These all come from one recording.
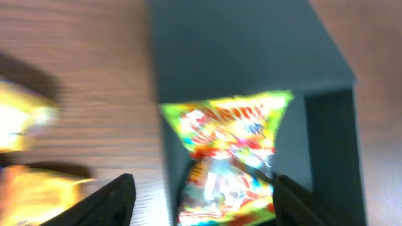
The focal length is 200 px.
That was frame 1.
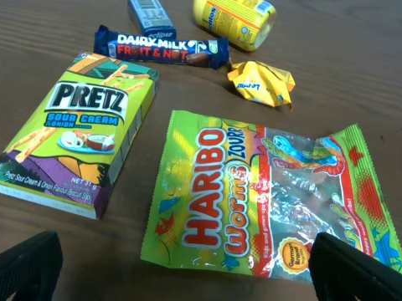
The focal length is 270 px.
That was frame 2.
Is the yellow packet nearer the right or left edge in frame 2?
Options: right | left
right
